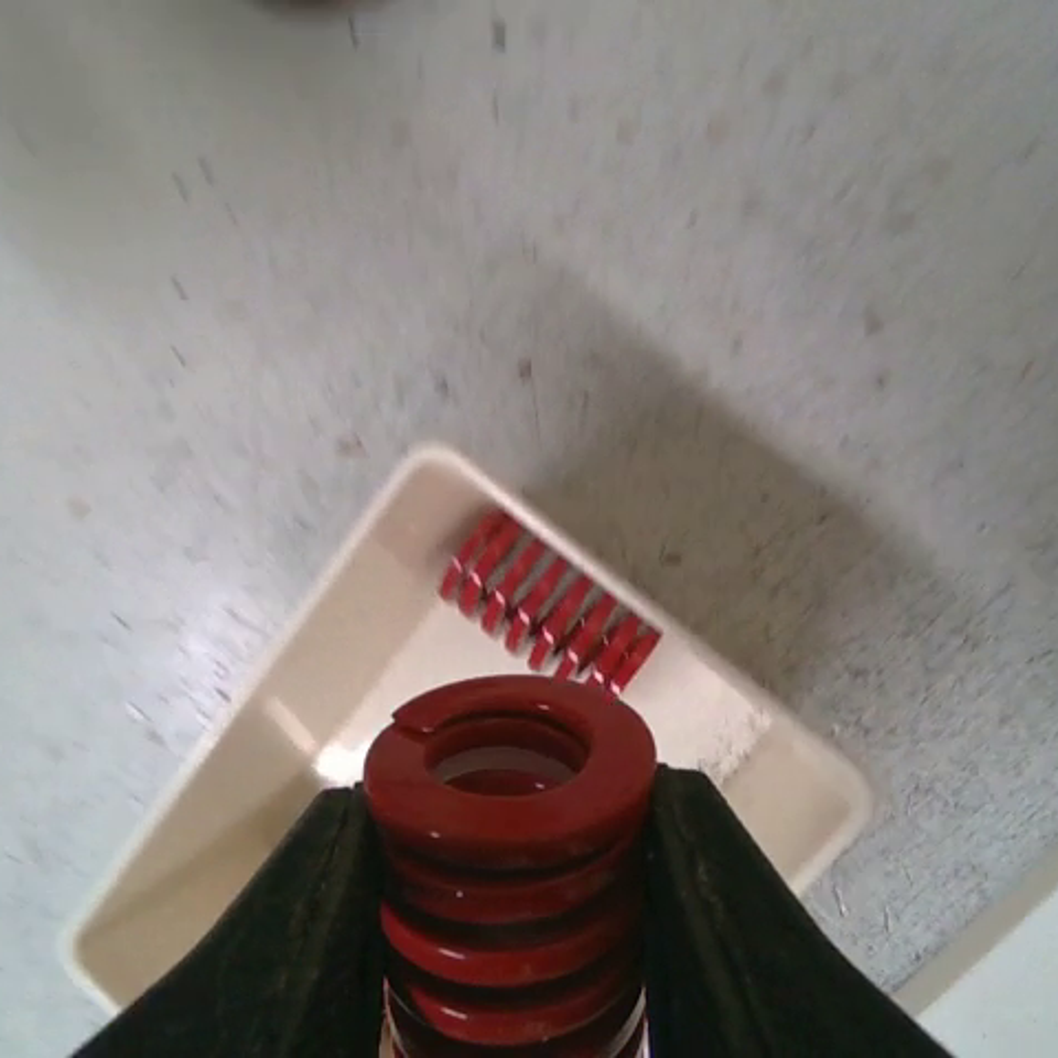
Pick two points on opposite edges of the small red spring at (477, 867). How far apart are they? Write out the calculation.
True size: about 2.6 cm
Opposite edges: (389, 867), (640, 867)
Size in pixels = 640 - 389 = 251 px
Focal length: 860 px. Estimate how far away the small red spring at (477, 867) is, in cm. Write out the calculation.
Depth = focal length * true size / size in pixels = 860 * 2.6 / 251 = 8.9 cm
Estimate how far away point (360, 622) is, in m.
0.234
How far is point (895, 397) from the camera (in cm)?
21.4
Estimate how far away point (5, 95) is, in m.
0.268
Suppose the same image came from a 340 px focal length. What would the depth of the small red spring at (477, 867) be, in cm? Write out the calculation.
Depth = focal length * true size / size in pixels = 340 * 2.6 / 251 = 3.5 cm
